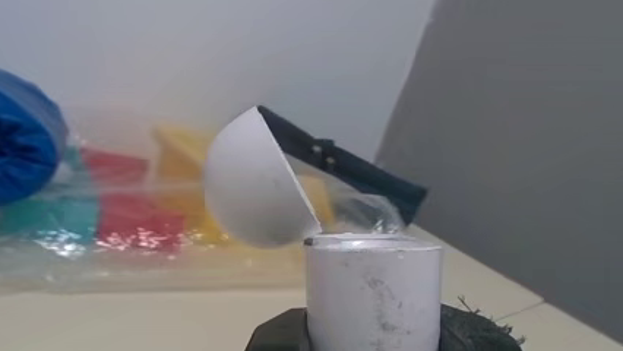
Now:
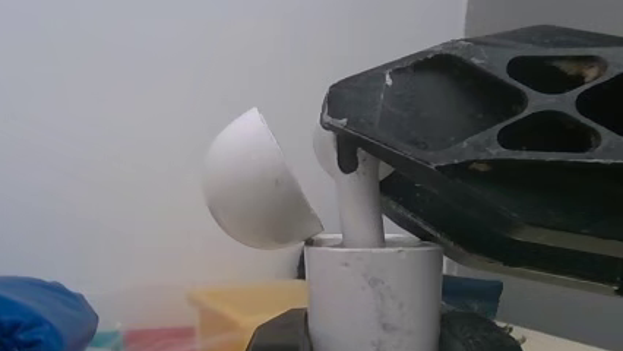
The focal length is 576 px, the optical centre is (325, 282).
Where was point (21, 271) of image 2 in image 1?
out of view
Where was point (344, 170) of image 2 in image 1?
moved
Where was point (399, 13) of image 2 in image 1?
out of view
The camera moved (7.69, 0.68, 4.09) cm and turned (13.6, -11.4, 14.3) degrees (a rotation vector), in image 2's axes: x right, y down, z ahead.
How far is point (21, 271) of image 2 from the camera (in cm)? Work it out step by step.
In image 1: out of view, so can't triangulate
Depth ~ 55.1 cm
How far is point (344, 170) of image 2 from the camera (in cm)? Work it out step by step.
In image 1: it moved, so can't triangulate
Depth ~ 8.2 cm
